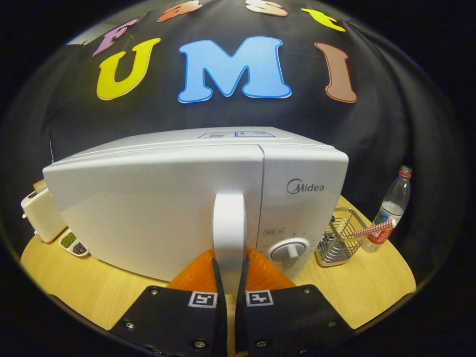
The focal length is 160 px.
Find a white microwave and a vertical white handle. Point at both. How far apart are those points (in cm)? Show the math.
White microwave: pixel (306, 168), depth ≈ 10.5 cm
Vertical white handle: pixel (229, 223), depth ≈ 10.2 cm
Difference across the image ≈ 6.8 cm
Depth difference = 10.5 − 10.2 = 0.3 cm
Straight-line distance = √(difference across the image² + depth difference²) = √(6.8² + 0.3²) = 6.8 cm
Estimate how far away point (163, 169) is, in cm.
10.9
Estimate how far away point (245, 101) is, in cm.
42.1
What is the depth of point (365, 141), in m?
0.389
